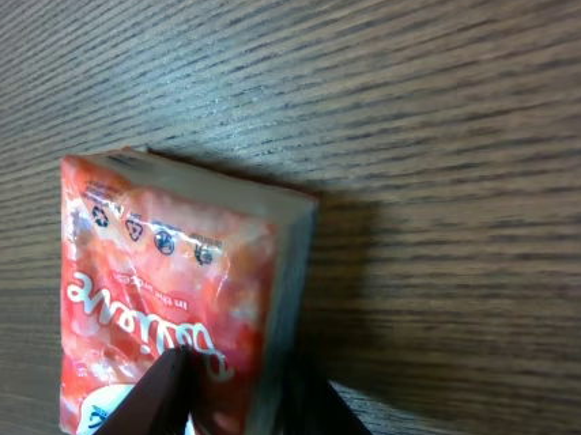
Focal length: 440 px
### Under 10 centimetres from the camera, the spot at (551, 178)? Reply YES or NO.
YES

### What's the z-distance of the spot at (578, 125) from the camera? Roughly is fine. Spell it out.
Seven centimetres

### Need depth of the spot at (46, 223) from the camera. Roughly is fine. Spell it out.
Fourteen centimetres

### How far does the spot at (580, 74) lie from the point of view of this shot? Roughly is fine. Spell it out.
Seven centimetres

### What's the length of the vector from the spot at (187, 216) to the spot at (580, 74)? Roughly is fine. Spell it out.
Seven centimetres

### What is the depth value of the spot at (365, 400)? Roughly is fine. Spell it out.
Ten centimetres

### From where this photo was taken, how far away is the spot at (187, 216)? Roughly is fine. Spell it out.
Eight centimetres

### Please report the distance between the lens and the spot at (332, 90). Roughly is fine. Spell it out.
Nine centimetres

